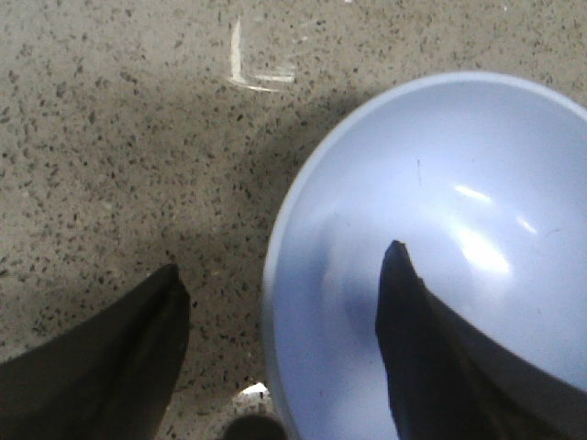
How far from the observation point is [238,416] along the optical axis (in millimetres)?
159

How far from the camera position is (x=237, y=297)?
164mm

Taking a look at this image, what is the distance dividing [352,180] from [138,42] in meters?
0.10

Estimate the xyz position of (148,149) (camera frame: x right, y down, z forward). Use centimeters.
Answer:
(-5.3, -1.8, 16.5)

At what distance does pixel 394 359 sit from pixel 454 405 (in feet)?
0.09

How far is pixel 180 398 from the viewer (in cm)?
15.5

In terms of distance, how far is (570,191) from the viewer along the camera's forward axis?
15.4cm

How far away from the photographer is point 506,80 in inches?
5.33

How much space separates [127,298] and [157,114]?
0.09 metres

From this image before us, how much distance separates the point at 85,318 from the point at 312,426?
8.2 centimetres

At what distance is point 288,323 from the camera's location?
137mm

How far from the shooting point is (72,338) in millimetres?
77

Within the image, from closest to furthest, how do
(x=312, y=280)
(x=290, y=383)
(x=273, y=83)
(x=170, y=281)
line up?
(x=170, y=281) → (x=290, y=383) → (x=312, y=280) → (x=273, y=83)

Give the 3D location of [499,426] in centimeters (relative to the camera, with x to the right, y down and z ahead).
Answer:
(3.0, 3.3, 6.6)

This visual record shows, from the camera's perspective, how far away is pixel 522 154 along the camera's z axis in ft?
0.50

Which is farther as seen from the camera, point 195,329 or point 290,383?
point 195,329

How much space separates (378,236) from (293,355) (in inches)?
2.17

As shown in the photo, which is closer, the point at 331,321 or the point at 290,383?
the point at 290,383

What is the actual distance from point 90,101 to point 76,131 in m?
0.01

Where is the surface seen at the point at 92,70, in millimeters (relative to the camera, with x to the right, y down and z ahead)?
(-73, -47, 165)

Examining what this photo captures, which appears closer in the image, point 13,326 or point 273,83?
point 13,326

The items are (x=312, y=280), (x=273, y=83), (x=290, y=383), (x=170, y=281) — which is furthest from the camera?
(x=273, y=83)

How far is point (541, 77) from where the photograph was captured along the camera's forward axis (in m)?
0.21
